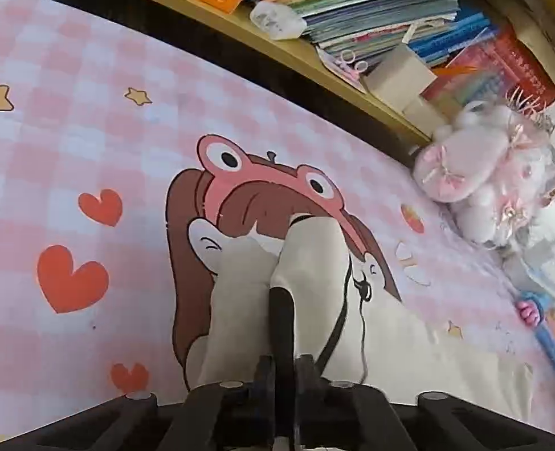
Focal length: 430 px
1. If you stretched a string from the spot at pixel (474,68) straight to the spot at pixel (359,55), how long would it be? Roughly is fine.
I get 174 mm.
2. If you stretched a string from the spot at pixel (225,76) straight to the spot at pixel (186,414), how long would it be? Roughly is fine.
I get 340 mm.
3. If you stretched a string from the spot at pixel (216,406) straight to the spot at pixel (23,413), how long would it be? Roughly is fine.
I get 88 mm.
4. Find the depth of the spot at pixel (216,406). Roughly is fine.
Roughly 86 mm.
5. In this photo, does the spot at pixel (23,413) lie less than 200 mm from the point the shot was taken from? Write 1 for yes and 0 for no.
1
